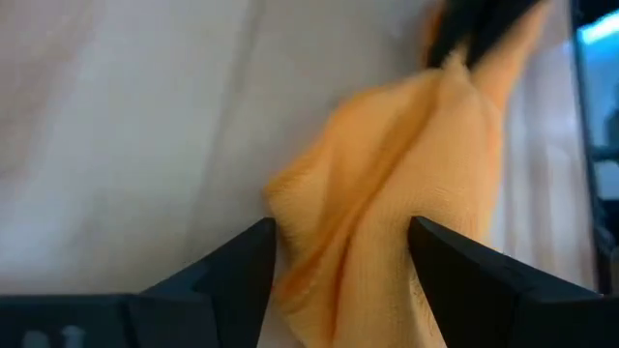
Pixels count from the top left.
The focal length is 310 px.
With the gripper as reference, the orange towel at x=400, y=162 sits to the right.
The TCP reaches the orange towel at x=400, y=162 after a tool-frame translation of 0.022 m to the right, 0.021 m up and 0.014 m forward.
